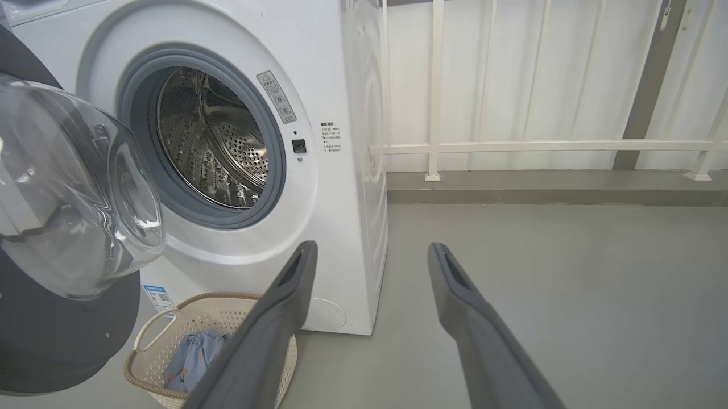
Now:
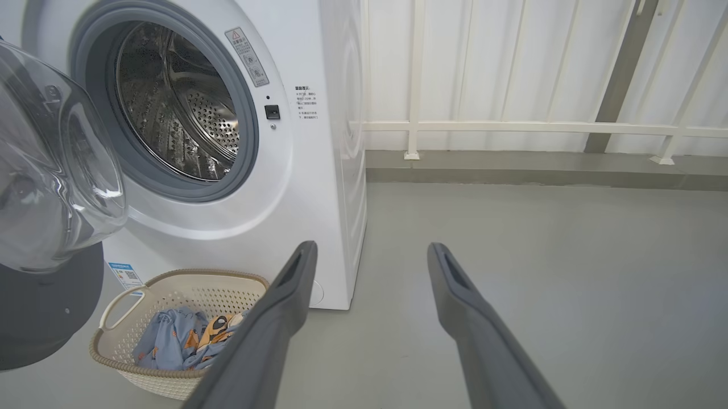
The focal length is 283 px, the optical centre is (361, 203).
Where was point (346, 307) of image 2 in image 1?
[368, 332]
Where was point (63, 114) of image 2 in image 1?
[112, 153]
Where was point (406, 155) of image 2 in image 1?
[427, 177]
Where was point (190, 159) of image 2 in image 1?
[221, 186]
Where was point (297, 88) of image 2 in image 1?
[322, 124]
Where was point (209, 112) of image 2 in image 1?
[239, 142]
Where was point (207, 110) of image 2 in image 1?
[237, 140]
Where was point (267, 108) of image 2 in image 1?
[294, 142]
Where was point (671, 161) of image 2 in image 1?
[707, 177]
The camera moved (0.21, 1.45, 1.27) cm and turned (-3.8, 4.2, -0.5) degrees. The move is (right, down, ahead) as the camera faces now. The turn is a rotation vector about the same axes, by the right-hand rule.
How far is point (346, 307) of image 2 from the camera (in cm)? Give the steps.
Match in image 1: (368, 332)
Lens distortion: small
Without the rotation = (368, 332) rotated by (3.8, -4.2, 0.5) degrees = (346, 310)
Parallax in y = 310 - 307 = 3 px, too small to triangulate
Estimated depth ≈ 62.0 cm
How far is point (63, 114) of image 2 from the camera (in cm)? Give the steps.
Match in image 1: (112, 153)
Lens distortion: too large to triangulate
Estimated depth ≈ 33.0 cm
